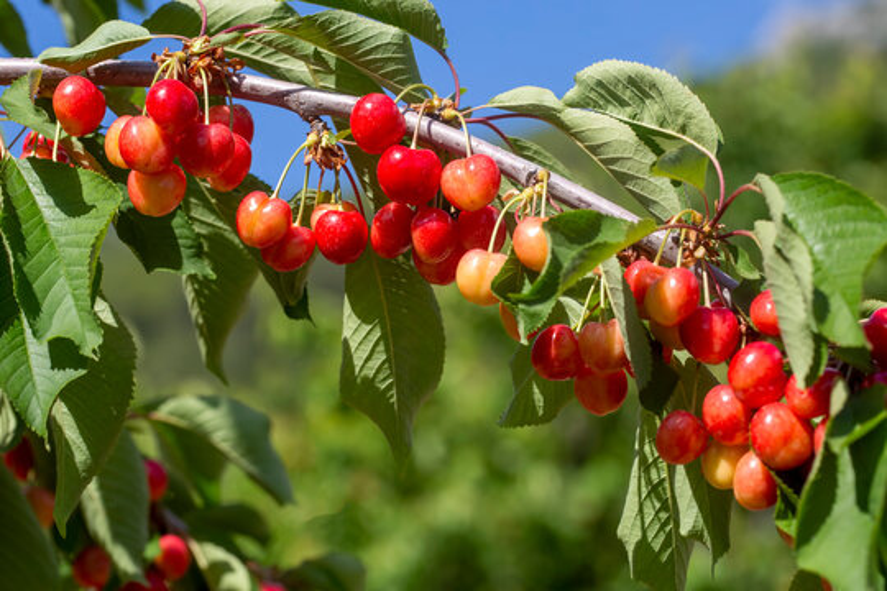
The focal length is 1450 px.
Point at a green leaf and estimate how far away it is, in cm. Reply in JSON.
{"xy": [92, 414], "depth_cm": 51.8}
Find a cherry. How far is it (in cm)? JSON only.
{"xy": [758, 375], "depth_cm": 43.3}
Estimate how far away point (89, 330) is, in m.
0.426
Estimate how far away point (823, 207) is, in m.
0.406
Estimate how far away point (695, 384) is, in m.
0.481
